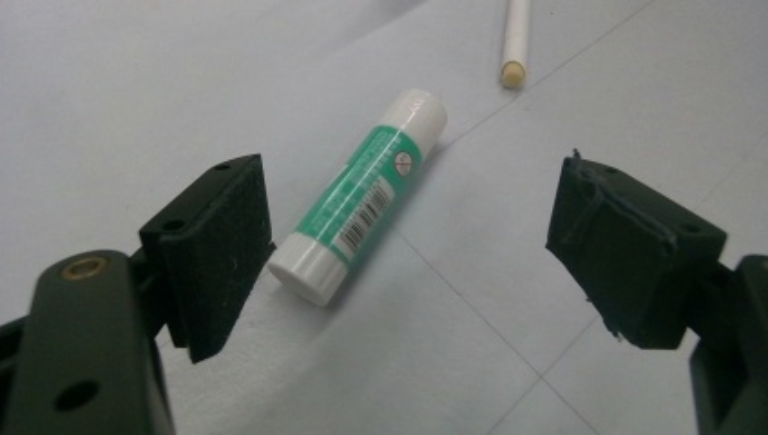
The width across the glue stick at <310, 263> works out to 22 mm.
